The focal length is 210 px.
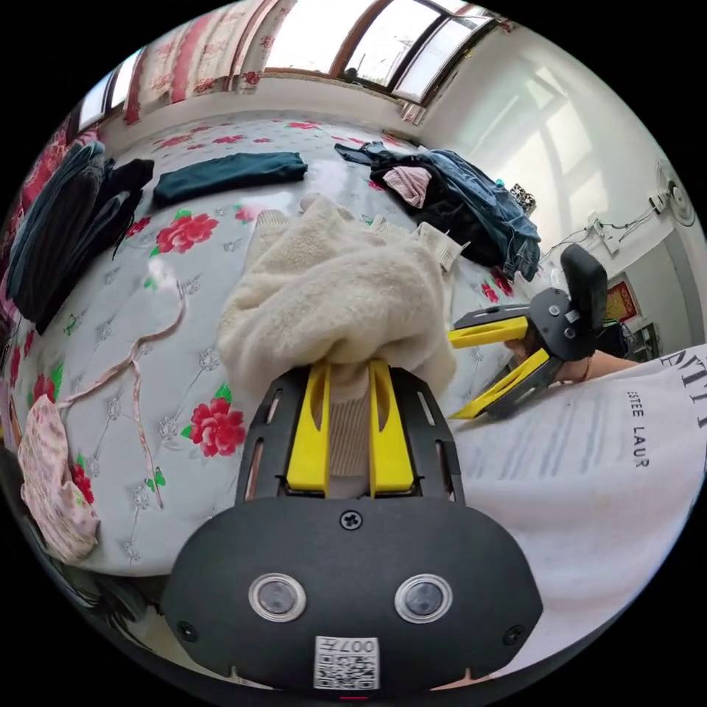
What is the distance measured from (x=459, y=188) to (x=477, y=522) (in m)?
0.82

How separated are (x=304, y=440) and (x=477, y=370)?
42.6 centimetres

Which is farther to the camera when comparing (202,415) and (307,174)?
(307,174)

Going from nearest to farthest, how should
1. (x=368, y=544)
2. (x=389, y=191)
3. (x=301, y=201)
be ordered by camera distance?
(x=368, y=544), (x=301, y=201), (x=389, y=191)

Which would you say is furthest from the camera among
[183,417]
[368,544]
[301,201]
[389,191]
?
[389,191]

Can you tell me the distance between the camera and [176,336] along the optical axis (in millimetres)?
228

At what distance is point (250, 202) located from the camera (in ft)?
1.17

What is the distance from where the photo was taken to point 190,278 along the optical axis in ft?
0.85

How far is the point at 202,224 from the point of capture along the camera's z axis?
0.983 feet

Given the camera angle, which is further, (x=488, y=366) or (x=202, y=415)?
(x=488, y=366)

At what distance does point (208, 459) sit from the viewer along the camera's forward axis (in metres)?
0.20

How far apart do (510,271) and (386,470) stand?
810mm

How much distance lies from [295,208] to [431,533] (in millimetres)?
548

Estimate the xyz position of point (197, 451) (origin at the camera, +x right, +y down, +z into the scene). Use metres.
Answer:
(-0.199, 0.115, 0.195)

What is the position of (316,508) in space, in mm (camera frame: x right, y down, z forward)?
(-11, 42, 48)

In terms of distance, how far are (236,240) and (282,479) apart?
416 millimetres

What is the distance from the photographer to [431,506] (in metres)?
0.05

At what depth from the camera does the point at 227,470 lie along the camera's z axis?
0.657 ft

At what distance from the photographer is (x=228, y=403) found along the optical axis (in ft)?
0.75

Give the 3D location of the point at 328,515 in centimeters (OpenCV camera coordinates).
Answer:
(-0.8, 4.3, 4.7)

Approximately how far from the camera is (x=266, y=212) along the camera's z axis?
1.093 feet

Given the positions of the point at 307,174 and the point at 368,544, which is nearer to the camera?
the point at 368,544

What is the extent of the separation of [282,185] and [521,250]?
792mm
